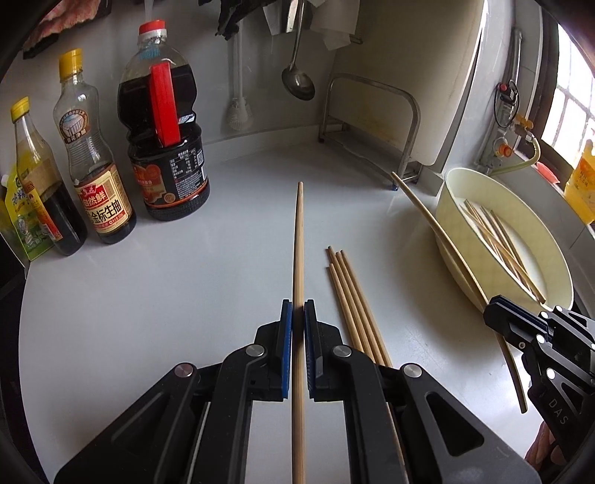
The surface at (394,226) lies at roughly 11.7 in from the camera.
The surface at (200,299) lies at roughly 8.1 in from the camera.
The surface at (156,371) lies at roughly 5.9 in from the camera.
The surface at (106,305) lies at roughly 7.1 in from the camera.
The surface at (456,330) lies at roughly 7.6 in from the camera.
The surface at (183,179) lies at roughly 9.6 in from the camera.
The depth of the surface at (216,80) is 11.1 in.
